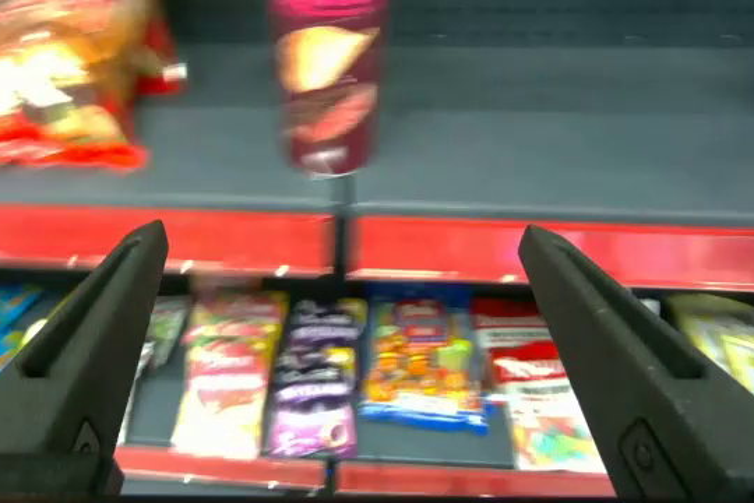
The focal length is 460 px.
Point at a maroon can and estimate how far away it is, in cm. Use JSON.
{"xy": [330, 30], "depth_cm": 25.9}
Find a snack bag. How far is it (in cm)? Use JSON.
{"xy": [310, 428], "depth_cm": 61.7}
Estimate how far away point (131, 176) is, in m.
0.337
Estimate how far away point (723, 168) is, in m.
0.332
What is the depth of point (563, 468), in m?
0.586
